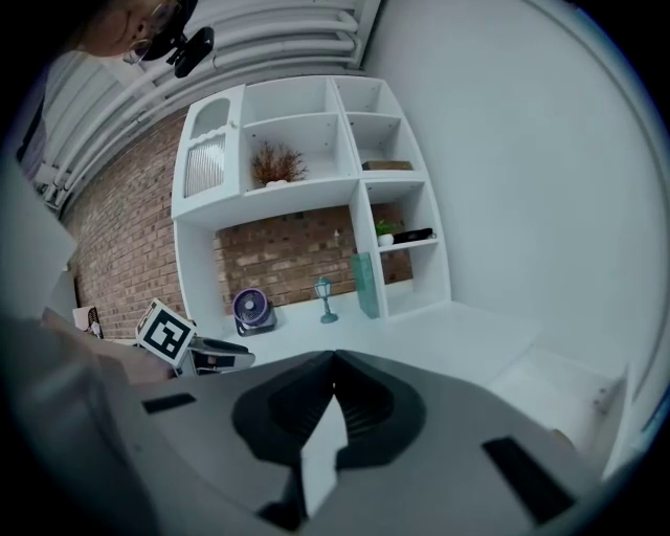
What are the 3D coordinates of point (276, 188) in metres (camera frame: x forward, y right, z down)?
(0.464, -0.191, -0.265)

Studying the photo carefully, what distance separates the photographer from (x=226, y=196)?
0.427 metres

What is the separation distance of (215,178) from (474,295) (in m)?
1.109

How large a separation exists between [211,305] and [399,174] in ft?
3.049

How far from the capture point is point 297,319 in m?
0.697

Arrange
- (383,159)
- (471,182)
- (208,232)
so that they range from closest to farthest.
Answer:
1. (471,182)
2. (208,232)
3. (383,159)

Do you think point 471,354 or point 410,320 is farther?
point 410,320

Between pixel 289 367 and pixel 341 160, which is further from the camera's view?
pixel 341 160

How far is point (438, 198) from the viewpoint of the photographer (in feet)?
2.100

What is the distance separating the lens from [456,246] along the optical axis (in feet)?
1.977

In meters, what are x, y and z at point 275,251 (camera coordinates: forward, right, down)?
(0.765, -0.301, -0.093)

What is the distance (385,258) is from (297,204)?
53.0cm

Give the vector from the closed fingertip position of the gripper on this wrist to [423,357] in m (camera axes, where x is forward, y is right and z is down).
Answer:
(0.184, 0.198, 0.137)

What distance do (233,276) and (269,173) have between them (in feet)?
1.751

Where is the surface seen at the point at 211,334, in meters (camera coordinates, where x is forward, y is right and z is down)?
(0.522, -0.505, 0.263)

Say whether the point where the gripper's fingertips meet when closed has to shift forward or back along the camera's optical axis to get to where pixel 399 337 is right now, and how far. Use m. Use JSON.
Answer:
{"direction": "forward", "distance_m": 0.294}

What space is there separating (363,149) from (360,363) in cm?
97.4

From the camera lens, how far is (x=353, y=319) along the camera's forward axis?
600mm

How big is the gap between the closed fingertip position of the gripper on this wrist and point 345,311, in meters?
0.630

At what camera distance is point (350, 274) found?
0.819m

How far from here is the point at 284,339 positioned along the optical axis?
0.518m

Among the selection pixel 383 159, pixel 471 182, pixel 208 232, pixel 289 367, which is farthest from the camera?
pixel 383 159

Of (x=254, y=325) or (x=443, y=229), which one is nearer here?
(x=254, y=325)

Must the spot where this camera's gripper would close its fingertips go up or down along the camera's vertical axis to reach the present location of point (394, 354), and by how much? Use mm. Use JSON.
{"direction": "down", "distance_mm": 145}

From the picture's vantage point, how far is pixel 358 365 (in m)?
0.079

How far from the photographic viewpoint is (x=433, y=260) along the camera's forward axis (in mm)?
581

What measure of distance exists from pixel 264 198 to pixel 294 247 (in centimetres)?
31.1
